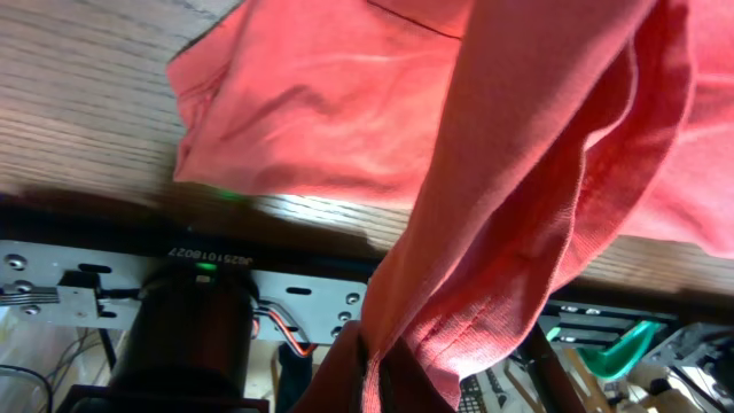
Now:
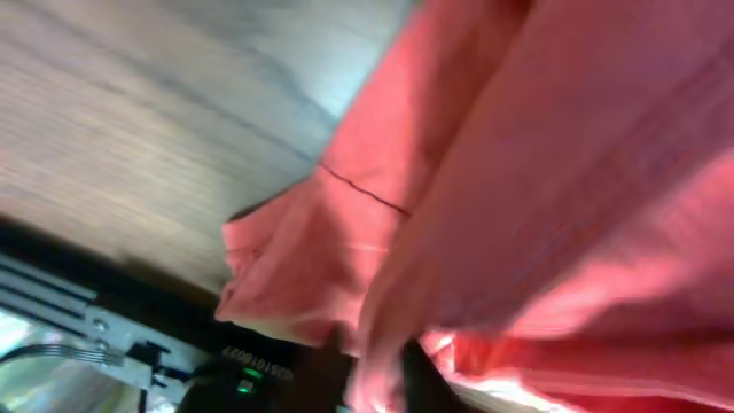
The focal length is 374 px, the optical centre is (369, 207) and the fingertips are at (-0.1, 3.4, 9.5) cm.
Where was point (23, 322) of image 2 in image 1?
out of view
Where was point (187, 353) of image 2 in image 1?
[129, 267]
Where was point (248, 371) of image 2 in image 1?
[201, 265]
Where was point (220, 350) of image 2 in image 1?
[166, 253]
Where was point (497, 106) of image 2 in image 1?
out of view
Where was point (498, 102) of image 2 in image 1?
out of view
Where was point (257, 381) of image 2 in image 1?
[212, 272]
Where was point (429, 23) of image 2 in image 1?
out of view
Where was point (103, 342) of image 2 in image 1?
[25, 282]
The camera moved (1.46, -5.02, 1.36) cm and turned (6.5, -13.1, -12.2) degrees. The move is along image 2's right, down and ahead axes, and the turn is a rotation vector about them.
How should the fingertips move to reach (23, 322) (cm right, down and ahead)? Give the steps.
Match in image 1: out of view, so can't triangulate
Depth by eye: about 23.7 cm
Right of the camera: about -22.2 cm
Down from the camera: about 7.4 cm
Offset = (right, down, depth) - fingertips = (-22.2, 7.4, 23.7) - (-0.1, 3.4, 9.5) = (-22.1, 4.0, 14.2) cm
If I closed now, would that point be between the fingertips? no
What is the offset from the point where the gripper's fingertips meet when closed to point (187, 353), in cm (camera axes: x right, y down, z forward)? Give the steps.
Match in image 1: (129, 267)
Lens distortion: small
Corrected for the turn = (129, 267) rotated by (-6.5, 13.1, 12.2) degrees = (222, 263)
Disparity in y = 263 - 353 = -90 px
Pixels from centre = 263 - 207 = 56 px
Depth = (focal length * move down - pixels from centre * move ahead) / disparity = (374 * (-5.02) - 56 * 1.36) / (-90) = (-1877.48 - 76.16) / (-90) = -1953.64 / (-90) = 21.7 cm
Right of the camera: about -10.7 cm
Down from the camera: about 8.7 cm
Offset = (right, down, depth) - fingertips = (-10.7, 8.7, 21.7) - (-0.1, 3.4, 9.5) = (-10.6, 5.3, 12.2) cm
If I closed now, would that point be between the fingertips? no
